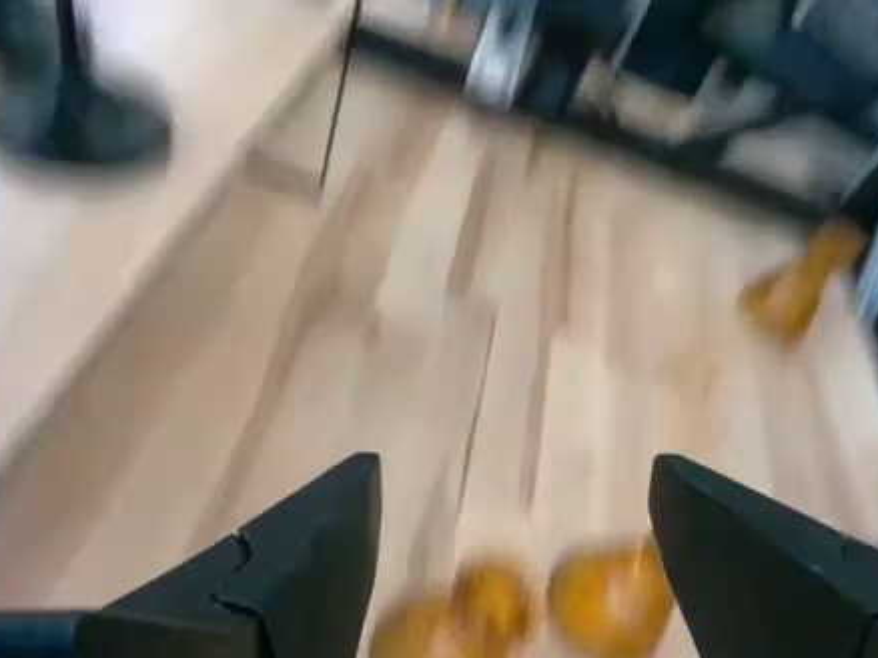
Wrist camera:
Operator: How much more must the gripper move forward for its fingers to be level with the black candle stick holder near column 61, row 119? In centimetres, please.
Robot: 16.3 cm
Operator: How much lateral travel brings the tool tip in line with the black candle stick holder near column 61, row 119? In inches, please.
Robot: 6.4 in left
